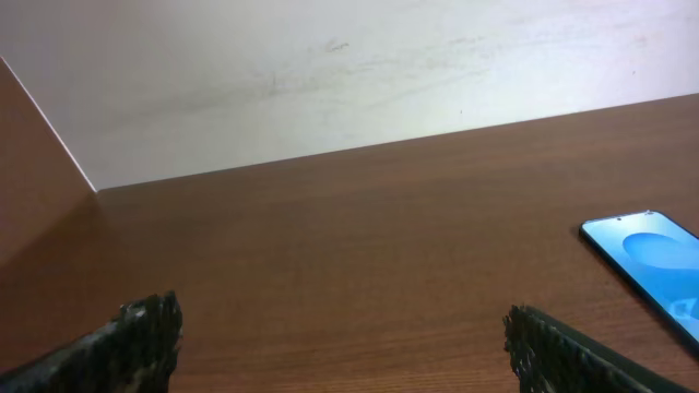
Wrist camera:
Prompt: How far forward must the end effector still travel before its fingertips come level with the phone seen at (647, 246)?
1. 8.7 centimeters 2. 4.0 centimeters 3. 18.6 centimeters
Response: 3.

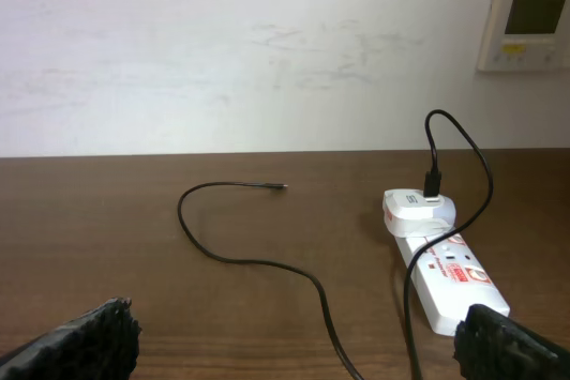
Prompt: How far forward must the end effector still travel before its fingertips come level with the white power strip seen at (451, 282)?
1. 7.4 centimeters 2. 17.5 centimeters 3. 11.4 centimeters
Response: 2.

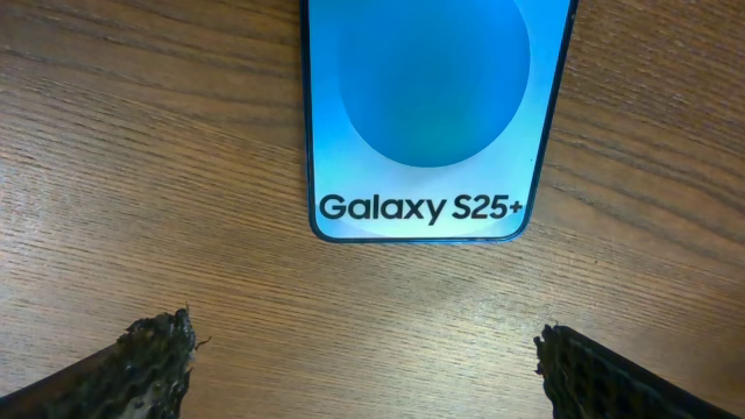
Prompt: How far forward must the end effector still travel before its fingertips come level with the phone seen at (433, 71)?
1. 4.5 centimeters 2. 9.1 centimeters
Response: 1.

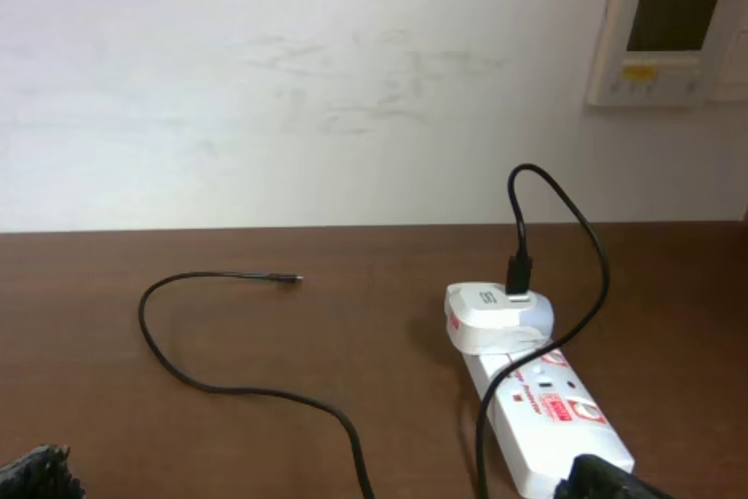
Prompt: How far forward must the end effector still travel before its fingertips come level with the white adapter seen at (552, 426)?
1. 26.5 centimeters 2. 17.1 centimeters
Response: 2.

